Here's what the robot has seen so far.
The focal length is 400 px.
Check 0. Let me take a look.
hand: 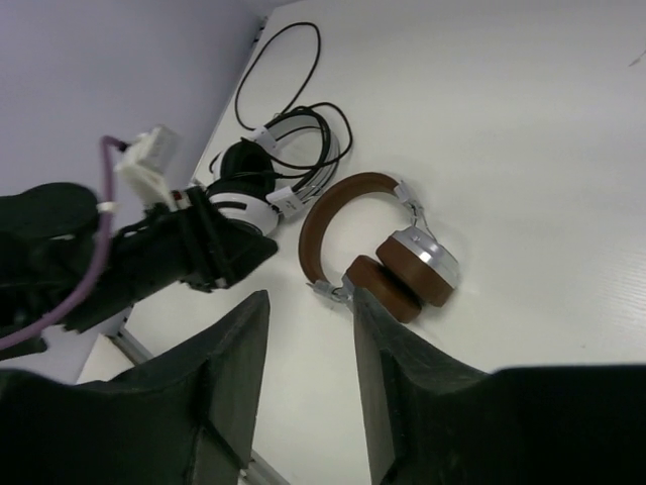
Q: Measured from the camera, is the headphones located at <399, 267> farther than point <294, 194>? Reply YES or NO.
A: NO
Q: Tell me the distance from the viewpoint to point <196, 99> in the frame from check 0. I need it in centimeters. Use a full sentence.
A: Point <196, 99> in the frame from check 0 lies at roughly 80.9 centimetres from the camera.
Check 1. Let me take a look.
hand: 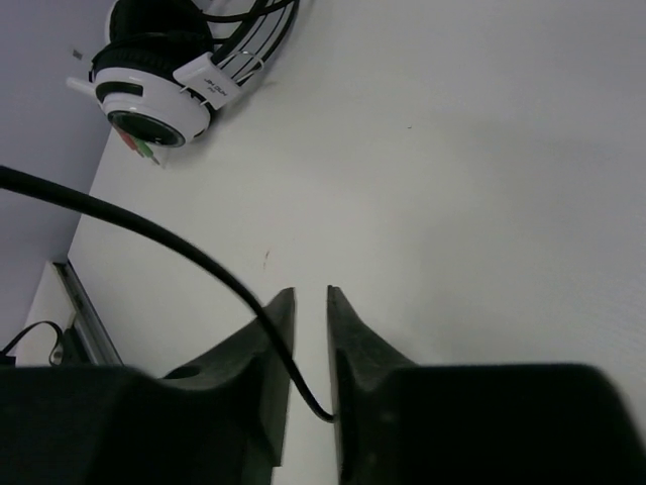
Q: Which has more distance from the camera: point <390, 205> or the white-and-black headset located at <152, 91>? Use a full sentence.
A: Of the white-and-black headset located at <152, 91> and point <390, 205>, the one farther from the camera is the white-and-black headset located at <152, 91>.
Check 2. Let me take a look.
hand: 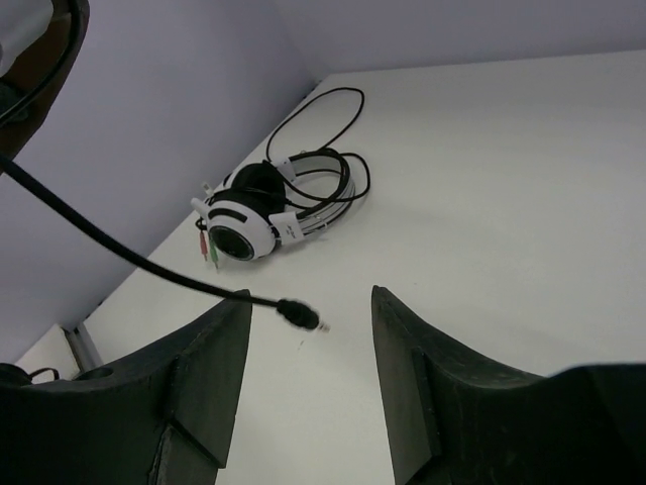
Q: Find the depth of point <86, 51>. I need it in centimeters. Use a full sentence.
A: The distance between the lens and point <86, 51> is 64.8 centimetres.
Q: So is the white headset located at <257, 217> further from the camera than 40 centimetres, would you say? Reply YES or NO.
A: YES
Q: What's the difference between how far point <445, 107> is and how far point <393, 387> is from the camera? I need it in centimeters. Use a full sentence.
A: With point <393, 387> set to zero depth, point <445, 107> sits at 48.1 centimetres.
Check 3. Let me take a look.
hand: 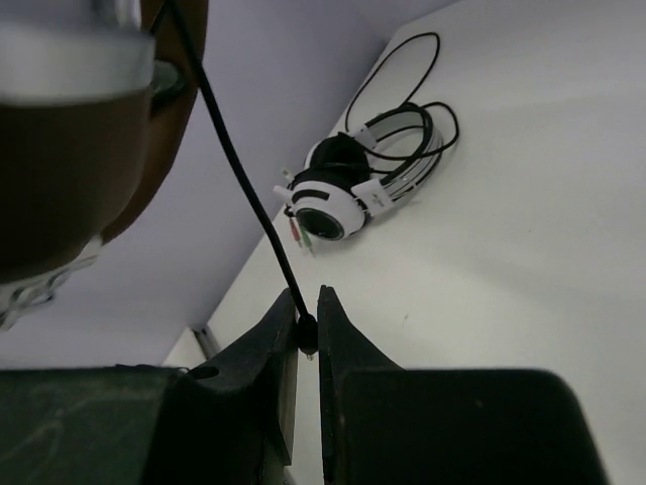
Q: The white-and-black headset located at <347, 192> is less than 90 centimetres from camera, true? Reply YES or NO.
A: YES
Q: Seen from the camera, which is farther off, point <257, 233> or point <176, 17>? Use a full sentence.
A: Depth comparison of point <257, 233> and point <176, 17>: the farther is point <257, 233>.
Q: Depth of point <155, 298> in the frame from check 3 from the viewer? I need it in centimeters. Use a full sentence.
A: Point <155, 298> in the frame from check 3 lies at roughly 75.2 centimetres from the camera.
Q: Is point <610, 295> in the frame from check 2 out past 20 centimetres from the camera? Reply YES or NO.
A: YES
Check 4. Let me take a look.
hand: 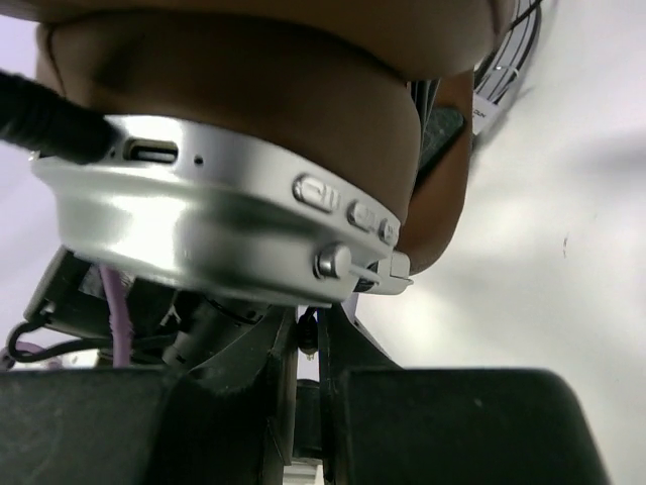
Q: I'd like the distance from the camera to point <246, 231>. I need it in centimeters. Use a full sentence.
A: The distance between the camera and point <246, 231> comes out to 7.9 centimetres.
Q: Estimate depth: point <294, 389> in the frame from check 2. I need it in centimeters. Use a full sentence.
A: Point <294, 389> in the frame from check 2 has a depth from the camera of 38.8 centimetres.
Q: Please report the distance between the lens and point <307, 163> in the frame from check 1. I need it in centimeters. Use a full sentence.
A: Point <307, 163> in the frame from check 1 is at a depth of 27.9 centimetres.
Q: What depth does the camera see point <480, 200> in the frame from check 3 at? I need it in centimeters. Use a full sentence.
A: The camera is separated from point <480, 200> in the frame from check 3 by 38.6 centimetres.
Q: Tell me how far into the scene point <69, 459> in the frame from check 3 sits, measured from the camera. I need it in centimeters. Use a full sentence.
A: The image puts point <69, 459> in the frame from check 3 at a depth of 2.9 centimetres.
